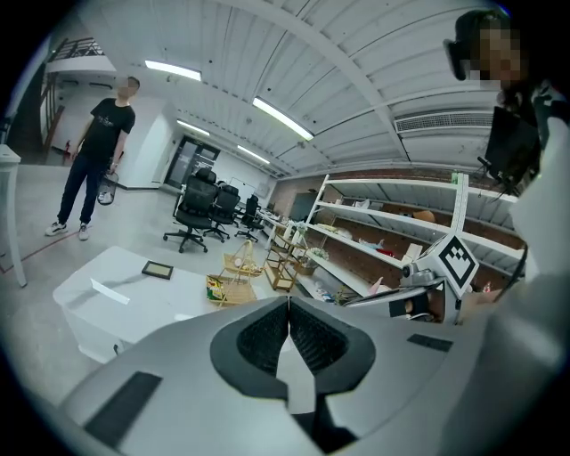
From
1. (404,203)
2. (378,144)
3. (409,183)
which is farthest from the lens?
(378,144)

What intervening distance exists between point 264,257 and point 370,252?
2.071m

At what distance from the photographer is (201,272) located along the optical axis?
4.523 ft

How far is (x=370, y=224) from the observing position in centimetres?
195.0

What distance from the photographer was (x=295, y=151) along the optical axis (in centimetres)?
366.9

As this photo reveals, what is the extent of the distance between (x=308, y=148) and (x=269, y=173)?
2.728m

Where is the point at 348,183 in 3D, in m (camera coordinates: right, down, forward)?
(0.932, -0.724, 1.868)

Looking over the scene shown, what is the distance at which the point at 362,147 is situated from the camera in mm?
2264

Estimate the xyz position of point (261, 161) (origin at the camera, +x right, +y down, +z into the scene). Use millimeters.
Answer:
(-1002, -2721, 4895)

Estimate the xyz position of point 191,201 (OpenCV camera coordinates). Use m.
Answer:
(-1.465, -0.450, 1.804)

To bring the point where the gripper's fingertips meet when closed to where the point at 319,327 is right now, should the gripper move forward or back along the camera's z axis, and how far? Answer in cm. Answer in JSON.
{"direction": "back", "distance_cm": 4.0}

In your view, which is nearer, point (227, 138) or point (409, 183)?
point (409, 183)

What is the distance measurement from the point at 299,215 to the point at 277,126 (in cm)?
221.4

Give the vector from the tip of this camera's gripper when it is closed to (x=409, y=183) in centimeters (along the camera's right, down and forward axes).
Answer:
(130.6, -55.9, 100.0)

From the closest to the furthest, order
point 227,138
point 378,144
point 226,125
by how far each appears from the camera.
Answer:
point 378,144 → point 226,125 → point 227,138

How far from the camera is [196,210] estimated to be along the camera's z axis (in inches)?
75.90

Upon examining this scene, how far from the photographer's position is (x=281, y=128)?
276.9 cm

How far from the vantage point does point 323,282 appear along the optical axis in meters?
2.133

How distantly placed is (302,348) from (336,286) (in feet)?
7.746

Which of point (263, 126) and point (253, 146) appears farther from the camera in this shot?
point (253, 146)

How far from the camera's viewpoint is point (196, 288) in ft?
1.954

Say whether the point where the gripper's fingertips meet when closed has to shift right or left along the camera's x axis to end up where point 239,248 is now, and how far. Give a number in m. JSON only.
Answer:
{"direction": "left", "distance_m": 0.978}

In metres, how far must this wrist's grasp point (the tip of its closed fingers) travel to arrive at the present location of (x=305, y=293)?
2.120

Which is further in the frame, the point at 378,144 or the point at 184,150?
the point at 184,150

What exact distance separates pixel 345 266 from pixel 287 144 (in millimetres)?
3454

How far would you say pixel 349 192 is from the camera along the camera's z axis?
2.281m

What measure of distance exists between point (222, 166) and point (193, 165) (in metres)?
1.167
